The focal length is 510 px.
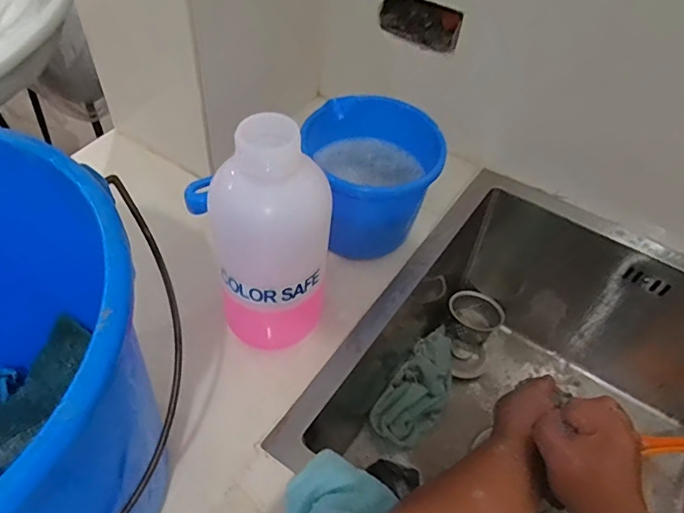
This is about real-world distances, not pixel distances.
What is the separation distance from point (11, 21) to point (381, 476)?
108.5 cm

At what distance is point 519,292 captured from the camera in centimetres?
79.4

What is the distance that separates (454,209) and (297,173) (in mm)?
314

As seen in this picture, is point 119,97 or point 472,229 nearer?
point 119,97

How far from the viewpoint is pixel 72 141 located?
202.9cm

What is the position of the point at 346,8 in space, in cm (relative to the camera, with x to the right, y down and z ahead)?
(0.2, -30.4, 67.4)

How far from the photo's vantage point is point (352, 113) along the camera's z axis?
0.564 metres

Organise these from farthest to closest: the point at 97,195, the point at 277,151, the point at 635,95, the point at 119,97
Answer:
the point at 119,97
the point at 635,95
the point at 277,151
the point at 97,195

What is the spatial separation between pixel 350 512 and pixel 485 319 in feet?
1.498

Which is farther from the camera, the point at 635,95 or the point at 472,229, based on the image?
the point at 472,229

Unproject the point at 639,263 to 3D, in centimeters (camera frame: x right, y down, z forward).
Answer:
(33.1, 1.1, 62.3)

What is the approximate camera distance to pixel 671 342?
0.665 metres

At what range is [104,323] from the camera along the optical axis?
201mm

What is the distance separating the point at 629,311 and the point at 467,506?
1.401 ft

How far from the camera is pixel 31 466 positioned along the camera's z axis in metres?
0.164

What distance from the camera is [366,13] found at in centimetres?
66.9

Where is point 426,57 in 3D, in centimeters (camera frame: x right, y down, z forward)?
(9.6, -23.4, 65.5)

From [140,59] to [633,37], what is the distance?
483 millimetres

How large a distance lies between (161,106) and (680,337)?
2.194 ft

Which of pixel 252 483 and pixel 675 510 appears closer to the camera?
pixel 252 483

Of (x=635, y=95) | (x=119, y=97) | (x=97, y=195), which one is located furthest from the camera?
(x=119, y=97)

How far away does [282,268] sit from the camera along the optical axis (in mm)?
404

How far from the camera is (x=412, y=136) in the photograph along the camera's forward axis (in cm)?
55.9
